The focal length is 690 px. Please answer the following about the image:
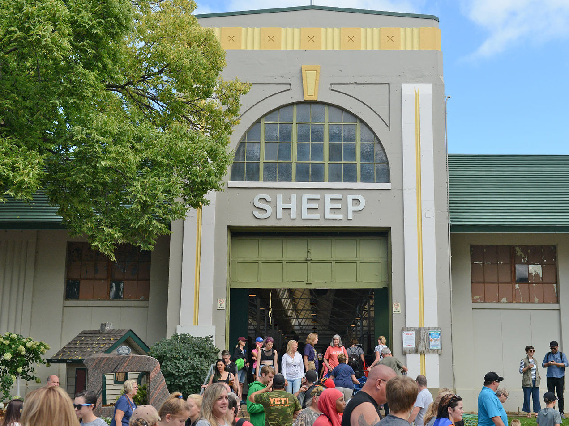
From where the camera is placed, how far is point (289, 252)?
59.2 feet

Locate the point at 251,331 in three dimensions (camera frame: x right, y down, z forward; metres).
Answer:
(-1.77, 6.43, 37.39)

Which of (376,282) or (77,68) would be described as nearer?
(77,68)

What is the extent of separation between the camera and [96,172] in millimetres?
13379

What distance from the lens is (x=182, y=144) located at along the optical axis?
1427 cm

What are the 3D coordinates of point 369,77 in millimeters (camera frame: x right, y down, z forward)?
(2281, -3649, 18312)

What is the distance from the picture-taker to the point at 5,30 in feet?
39.5

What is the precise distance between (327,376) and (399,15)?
9.87m

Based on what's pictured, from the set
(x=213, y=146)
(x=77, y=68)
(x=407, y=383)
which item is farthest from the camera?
(x=213, y=146)

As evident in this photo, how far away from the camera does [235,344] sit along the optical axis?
69.4 feet

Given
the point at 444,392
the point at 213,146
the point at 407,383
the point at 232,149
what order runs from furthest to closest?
the point at 232,149, the point at 213,146, the point at 444,392, the point at 407,383

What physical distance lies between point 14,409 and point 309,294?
858 inches

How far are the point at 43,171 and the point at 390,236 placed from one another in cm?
877

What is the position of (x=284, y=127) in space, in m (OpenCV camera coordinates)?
(0.01, -2.29, 18.27)

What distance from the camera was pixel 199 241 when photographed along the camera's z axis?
17.6 metres

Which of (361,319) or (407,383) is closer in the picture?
(407,383)

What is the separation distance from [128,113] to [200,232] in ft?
12.8

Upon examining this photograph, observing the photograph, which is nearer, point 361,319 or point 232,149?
point 232,149

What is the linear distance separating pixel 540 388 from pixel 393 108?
27.9 feet

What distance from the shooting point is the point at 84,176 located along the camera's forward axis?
13.4 meters

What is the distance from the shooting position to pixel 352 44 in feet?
60.6

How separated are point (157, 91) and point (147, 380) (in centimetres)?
668

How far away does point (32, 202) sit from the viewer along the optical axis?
1860cm
